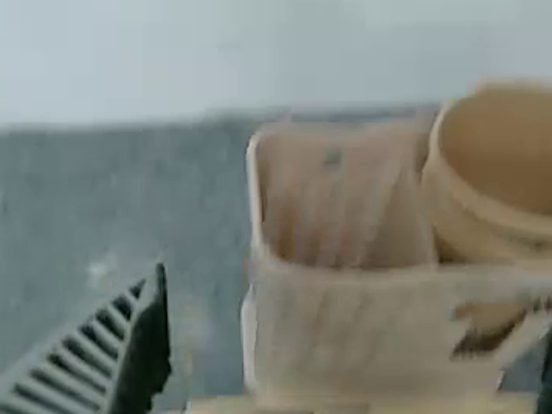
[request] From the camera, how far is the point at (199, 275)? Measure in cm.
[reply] About 38.8 centimetres from the camera.
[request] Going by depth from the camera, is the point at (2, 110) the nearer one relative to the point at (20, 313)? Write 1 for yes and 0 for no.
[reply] 0
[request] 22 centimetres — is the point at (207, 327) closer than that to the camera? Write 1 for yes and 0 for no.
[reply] 0
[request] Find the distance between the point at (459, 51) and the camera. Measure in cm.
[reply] About 48.6 centimetres.
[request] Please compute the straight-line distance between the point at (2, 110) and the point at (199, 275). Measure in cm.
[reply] Around 21.1 centimetres, point to point.
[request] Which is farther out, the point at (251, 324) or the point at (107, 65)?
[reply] The point at (107, 65), by depth.
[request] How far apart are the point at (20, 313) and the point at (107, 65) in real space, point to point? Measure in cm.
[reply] 18.1 centimetres
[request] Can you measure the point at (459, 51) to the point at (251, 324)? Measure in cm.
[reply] Approximately 24.6 centimetres.
